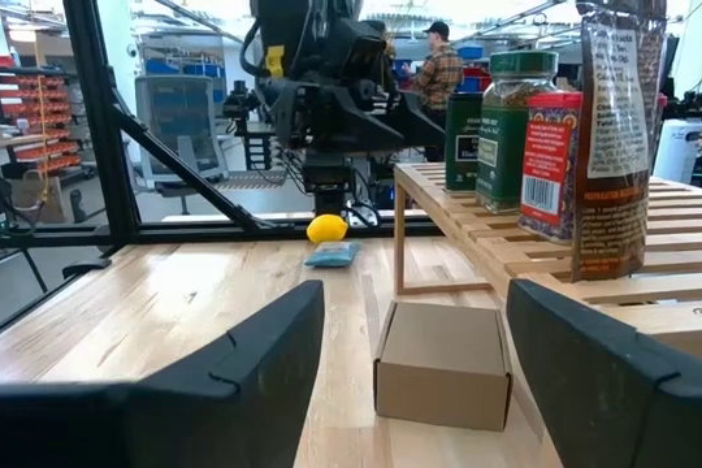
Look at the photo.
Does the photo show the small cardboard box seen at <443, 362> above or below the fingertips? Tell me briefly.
The small cardboard box seen at <443, 362> appears below the fingertips in the photo.
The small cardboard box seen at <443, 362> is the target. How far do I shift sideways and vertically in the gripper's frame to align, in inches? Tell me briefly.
It's 1.5 in right and 5.9 in down.
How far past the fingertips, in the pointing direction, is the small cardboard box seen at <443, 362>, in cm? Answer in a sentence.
In the gripper's forward direction, the gap from the tips to the small cardboard box seen at <443, 362> measures 17.5 cm.
